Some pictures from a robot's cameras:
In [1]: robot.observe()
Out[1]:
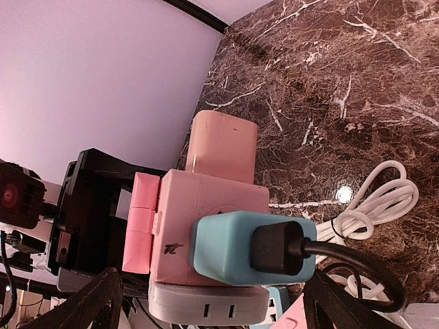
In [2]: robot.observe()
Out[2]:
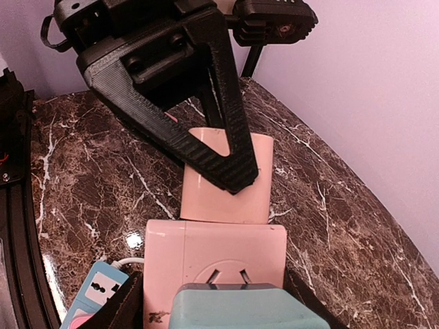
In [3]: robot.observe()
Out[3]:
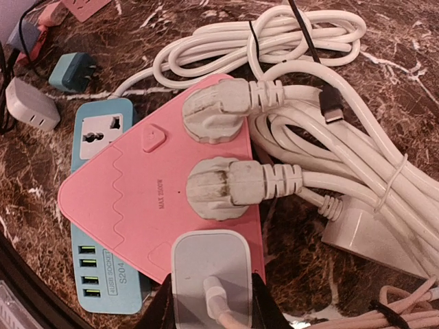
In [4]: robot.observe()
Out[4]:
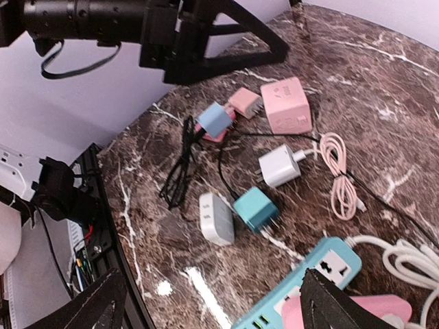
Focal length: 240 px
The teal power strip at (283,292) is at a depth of 20 cm.
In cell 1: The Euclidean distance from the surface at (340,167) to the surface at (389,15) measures 25 cm.
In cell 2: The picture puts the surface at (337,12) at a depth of 50 cm.
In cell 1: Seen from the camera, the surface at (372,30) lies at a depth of 26 cm.
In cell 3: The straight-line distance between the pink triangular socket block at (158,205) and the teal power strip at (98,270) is 7 cm.
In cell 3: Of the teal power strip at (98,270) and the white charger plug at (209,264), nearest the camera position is the white charger plug.
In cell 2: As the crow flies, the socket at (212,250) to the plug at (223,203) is 2 cm.
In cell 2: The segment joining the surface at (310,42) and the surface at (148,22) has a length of 69 cm.
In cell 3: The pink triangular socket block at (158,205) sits 12 cm from the camera.
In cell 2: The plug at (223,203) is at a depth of 10 cm.
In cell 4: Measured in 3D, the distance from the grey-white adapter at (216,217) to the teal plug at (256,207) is 5 cm.
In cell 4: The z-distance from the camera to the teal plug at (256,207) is 28 cm.
